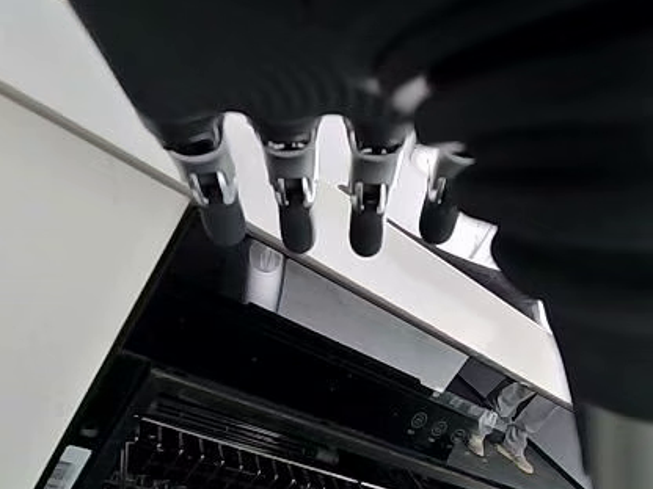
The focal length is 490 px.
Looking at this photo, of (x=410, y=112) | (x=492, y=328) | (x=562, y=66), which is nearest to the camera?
(x=562, y=66)

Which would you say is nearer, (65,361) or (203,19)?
(203,19)

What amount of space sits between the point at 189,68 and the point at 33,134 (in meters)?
0.239

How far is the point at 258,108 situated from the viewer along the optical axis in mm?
88

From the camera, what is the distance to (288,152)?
0.162m

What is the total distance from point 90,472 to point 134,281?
0.157 meters

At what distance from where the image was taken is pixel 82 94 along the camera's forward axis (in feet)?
0.879

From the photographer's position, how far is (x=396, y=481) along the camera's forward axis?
1.706ft

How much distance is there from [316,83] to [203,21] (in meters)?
0.017

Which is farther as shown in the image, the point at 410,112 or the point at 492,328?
the point at 492,328

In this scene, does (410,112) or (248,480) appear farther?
(248,480)

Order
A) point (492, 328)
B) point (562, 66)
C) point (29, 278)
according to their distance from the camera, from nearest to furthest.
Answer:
point (562, 66)
point (29, 278)
point (492, 328)

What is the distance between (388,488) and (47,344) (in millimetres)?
373

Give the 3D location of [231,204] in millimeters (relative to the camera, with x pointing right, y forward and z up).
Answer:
(-31, 168, 12)

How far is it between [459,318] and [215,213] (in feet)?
0.880

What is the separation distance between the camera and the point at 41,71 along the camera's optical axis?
26.1cm

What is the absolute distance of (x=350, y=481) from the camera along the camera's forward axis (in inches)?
19.62

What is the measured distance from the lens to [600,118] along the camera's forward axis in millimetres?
55

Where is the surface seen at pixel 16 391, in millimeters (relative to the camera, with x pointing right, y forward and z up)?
(-198, 326, -96)

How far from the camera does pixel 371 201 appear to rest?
0.186m

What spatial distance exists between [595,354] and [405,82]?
4.8cm

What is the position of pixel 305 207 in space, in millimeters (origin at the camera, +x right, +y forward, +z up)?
(-8, 188, 13)

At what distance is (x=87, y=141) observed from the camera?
29.0 centimetres
